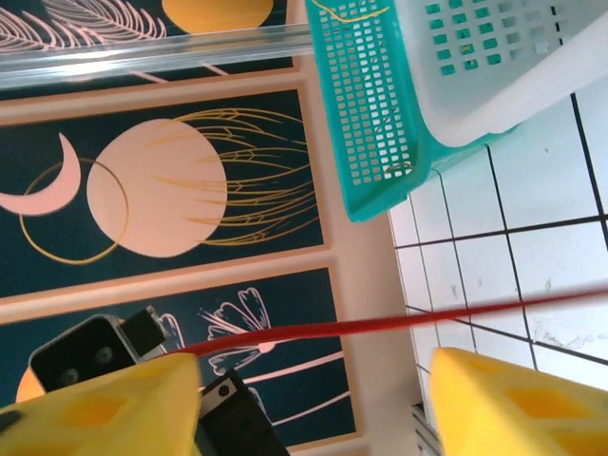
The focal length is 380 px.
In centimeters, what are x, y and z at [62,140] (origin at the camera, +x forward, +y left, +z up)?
(67.9, 44.1, 16.8)

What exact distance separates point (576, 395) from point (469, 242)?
369mm

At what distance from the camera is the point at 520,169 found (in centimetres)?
31.1

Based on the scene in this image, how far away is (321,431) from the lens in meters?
0.679

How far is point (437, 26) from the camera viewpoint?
0.240 m

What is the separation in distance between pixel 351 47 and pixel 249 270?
0.407m

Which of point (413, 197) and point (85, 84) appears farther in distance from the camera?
point (85, 84)

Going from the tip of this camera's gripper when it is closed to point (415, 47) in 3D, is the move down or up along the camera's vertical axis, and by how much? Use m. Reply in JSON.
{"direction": "up", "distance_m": 0.152}

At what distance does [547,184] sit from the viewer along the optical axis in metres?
0.284

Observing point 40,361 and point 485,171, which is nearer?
point 40,361

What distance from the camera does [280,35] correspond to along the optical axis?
27.81 inches

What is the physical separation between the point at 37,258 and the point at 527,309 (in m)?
0.746

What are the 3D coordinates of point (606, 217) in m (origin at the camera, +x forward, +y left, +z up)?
(0.240, -0.196, 0.010)

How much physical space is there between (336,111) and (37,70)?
0.558m

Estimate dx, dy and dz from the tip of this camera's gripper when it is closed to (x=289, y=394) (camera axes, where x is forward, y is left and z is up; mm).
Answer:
(587, 28, -261)

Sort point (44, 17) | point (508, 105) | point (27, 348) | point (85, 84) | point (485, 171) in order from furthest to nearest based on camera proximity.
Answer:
point (85, 84), point (27, 348), point (44, 17), point (485, 171), point (508, 105)

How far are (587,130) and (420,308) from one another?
0.382 meters

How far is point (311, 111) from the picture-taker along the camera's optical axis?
73.0 cm

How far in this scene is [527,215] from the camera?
1.022ft

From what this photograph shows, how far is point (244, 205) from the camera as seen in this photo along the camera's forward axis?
0.704 m

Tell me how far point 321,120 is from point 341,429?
1.911 ft

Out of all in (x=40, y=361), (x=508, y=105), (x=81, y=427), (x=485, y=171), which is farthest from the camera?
(x=485, y=171)

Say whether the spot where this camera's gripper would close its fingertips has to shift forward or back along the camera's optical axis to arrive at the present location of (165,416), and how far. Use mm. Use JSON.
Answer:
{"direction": "back", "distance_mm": 19}

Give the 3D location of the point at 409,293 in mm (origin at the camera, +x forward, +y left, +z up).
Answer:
(614, -174, -100)

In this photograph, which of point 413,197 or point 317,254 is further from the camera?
point 317,254

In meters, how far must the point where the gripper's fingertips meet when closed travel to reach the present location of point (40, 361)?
0.169

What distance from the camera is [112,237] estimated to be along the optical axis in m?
0.675
